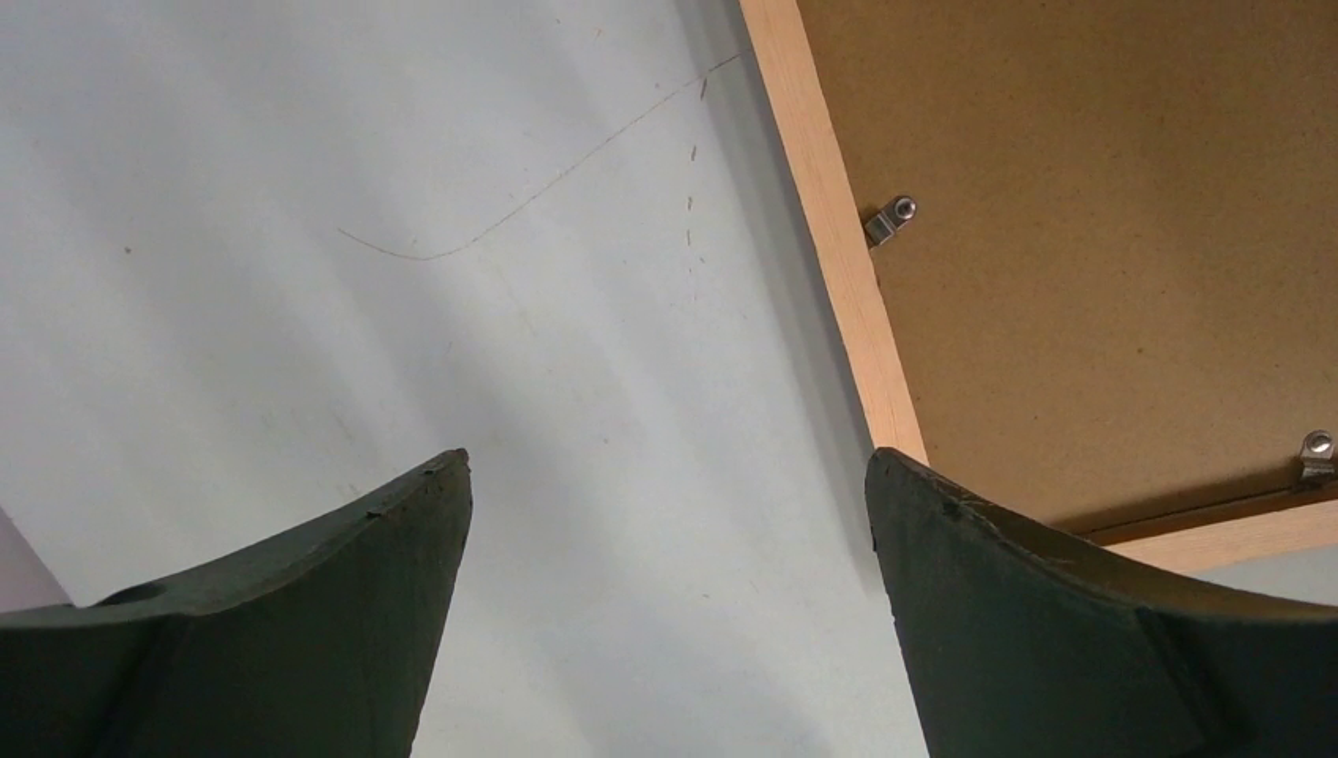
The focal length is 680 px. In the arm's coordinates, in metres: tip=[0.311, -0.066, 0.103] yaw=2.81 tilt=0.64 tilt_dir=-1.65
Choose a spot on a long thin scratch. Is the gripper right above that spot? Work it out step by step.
Long thin scratch: at (731, 59)
Spot straight below the gripper: (717, 369)
Gap right in the picture ≈ 0.004 m
Gap up in the picture ≈ 0.099 m
Picture right, in the arm's axes = (cos(yaw), sin(yaw)) = (cos(2.81), sin(2.81)) = (-0.946, 0.326)
Picture up, in the arm's axes = (-sin(yaw), cos(yaw)) = (-0.326, -0.946)
Move = gap right × picture right + gap up × picture up = 0.004 × (-0.946, 0.326) + 0.099 × (-0.326, -0.946) = (-0.036, -0.092) m
New position = tip + move = (0.311, -0.066) + (-0.036, -0.092) = (0.275, -0.158) m
Length of the move = √((-0.036)² + (-0.092)²) = 0.099 m
Lined up (within 0.02 m)? 0.099 ≥ 0.02, so no
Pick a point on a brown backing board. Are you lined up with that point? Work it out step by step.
Brown backing board: at (1098, 133)
Spot straight below the gripper: (717, 369)
Gap right in the picture ≈ 0.110 m
Gap up in the picture ≈ 0.075 m
Picture right, in the arm's axes = (cos(yaw), sin(yaw)) = (cos(2.81), sin(2.81)) = (-0.946, 0.326)
Picture up, in the arm's axes = (-sin(yaw), cos(yaw)) = (-0.326, -0.946)
Move = gap right × picture right + gap up × picture up = 0.110 × (-0.946, 0.326) + 0.075 × (-0.326, -0.946) = (-0.129, -0.035) m
New position = tip + move = (0.311, -0.066) + (-0.129, -0.035) = (0.182, -0.101) m
Length of the move = √((-0.129)² + (-0.035)²) = 0.134 m
Lined up (within 0.02 m)? 0.134 ≥ 0.02, so no
